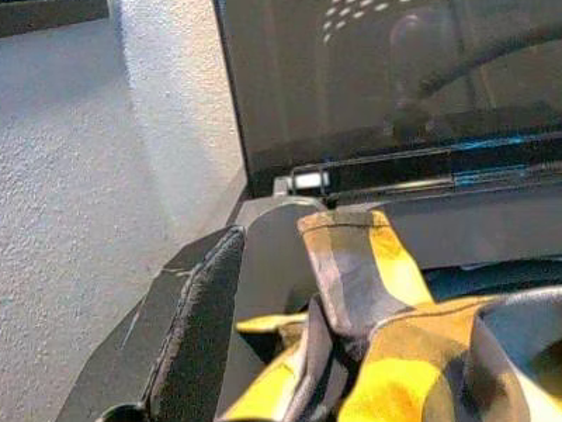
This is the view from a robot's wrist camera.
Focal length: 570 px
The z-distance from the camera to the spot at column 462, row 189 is 434 mm.
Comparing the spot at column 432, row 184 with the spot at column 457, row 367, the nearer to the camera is the spot at column 457, row 367.
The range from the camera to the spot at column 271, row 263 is 418 mm.
